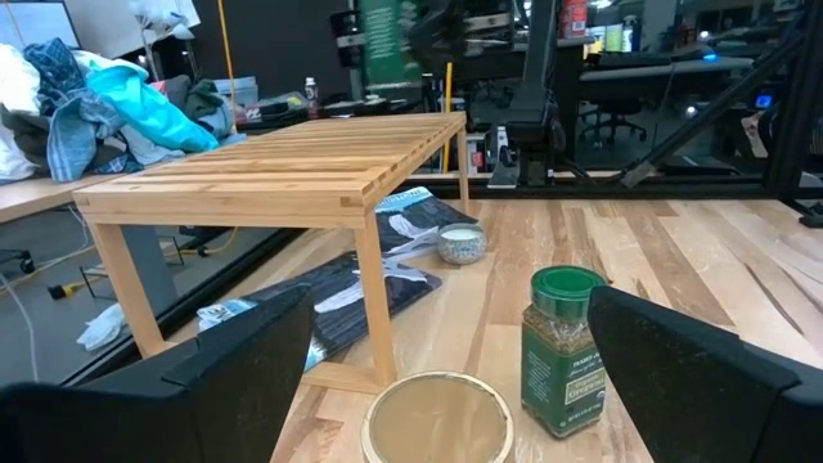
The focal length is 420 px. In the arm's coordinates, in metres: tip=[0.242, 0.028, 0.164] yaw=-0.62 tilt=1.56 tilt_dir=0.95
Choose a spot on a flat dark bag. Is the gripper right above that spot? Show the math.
Flat dark bag: pixel (342, 317)
Where the gripper would land: below the image
Error right in the image ≈ -0.098 m
Error up in the image ≈ 0.261 m
Image right, in the arm's axes = (cos(yaw), sin(yaw)) = (cos(-0.62), sin(-0.62)) = (0.814, -0.581)
Image up, in the arm's axes = (-sin(yaw), cos(yaw)) = (0.581, 0.814)
Move = error right · image right + error up · image up = -0.098 · (0.814, -0.581) + 0.261 · (0.581, 0.814) = (0.072, 0.269) m
Goal = tip + move = (0.242, 0.028) + (0.072, 0.269) = (0.314, 0.297) m
Length of the move = √(0.072² + 0.269²) = 0.278 m
Lined up (within 0.02 m)? 0.278 ≥ 0.02, so no
